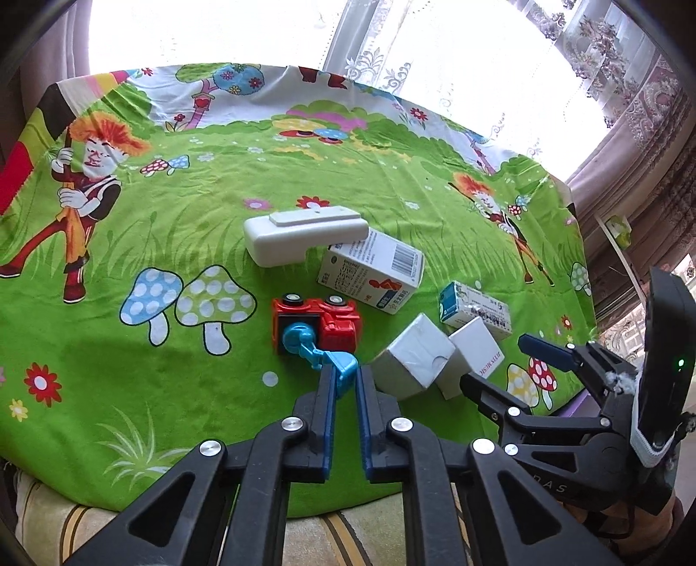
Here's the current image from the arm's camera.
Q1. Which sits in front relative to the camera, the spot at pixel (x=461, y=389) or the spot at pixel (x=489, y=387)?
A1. the spot at pixel (x=489, y=387)

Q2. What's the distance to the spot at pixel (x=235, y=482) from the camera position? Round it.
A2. 6 cm

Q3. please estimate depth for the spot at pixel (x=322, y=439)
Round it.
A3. 7 cm

